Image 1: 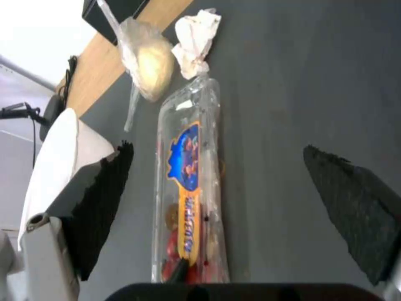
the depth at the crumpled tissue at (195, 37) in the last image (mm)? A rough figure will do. 310 mm
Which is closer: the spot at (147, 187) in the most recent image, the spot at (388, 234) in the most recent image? the spot at (388, 234) in the most recent image
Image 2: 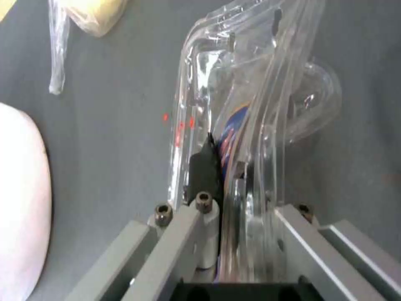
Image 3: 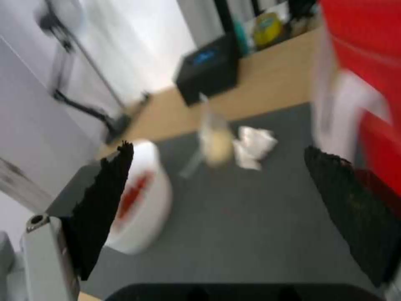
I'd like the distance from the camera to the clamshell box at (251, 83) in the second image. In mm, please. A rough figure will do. 123 mm
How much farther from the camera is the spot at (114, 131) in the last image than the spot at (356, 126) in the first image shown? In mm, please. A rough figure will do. 755 mm
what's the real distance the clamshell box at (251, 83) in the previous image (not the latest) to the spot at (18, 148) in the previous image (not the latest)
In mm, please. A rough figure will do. 238 mm
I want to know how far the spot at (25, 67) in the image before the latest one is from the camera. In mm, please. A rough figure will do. 262 mm
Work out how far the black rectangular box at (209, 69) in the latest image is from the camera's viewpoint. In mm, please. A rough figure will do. 642 mm
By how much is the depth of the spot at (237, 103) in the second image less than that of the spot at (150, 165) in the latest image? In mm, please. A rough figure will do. 445 mm
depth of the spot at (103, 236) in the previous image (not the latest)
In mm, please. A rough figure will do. 188 mm
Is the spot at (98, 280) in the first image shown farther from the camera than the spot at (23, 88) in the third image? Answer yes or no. no
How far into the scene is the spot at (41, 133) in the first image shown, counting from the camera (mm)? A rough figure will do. 790 mm
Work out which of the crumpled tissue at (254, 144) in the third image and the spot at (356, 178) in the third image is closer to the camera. the spot at (356, 178) in the third image
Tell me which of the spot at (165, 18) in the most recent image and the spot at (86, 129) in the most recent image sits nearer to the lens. the spot at (165, 18) in the most recent image
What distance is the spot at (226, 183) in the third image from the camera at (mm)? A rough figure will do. 467 mm
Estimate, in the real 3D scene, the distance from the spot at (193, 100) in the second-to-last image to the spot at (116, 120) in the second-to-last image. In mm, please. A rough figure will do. 86 mm
